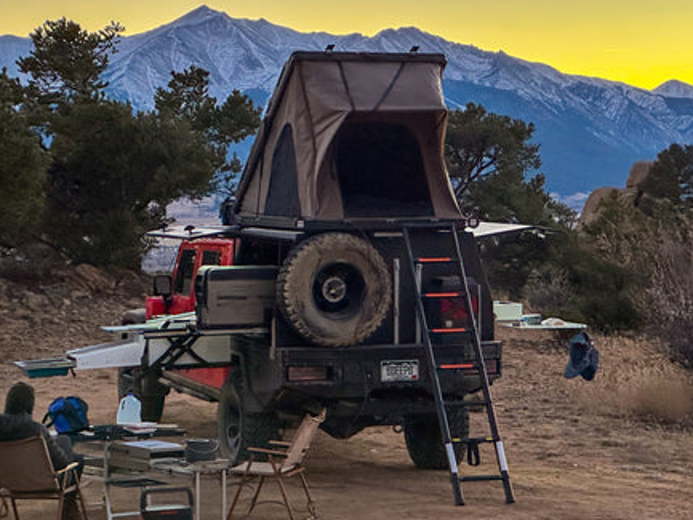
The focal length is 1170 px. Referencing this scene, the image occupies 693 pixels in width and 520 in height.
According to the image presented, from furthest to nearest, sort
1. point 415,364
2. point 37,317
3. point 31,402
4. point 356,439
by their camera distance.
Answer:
point 37,317 > point 356,439 > point 415,364 > point 31,402

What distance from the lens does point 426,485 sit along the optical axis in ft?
34.7

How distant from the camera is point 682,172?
4614 cm

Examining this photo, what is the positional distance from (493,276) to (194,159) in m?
10.5

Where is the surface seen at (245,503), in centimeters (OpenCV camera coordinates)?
(-83, 200, 971)

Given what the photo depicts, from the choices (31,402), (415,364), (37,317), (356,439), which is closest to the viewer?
(31,402)

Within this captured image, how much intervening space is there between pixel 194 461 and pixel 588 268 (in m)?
16.5

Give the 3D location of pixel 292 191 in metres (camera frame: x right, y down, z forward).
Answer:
(-0.52, -0.65, 11.13)

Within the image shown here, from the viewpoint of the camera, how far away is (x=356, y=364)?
10037 mm

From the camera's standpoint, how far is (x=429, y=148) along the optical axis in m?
10.9

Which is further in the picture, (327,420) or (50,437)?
(327,420)

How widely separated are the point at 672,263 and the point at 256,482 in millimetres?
8261

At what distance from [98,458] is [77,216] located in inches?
920

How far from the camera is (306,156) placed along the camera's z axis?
10.7 m

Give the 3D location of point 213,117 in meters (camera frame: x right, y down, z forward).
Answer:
(-4.51, -4.84, 39.84)

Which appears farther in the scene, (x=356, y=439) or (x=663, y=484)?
(x=356, y=439)

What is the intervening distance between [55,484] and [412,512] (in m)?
2.80

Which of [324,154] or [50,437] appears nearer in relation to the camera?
[50,437]

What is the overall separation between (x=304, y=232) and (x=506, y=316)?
12.6ft

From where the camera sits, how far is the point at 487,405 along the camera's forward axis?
10.1 m

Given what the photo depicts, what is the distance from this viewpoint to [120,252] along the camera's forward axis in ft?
104

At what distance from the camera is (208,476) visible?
10.9 m

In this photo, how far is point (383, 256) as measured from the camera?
10.2 meters
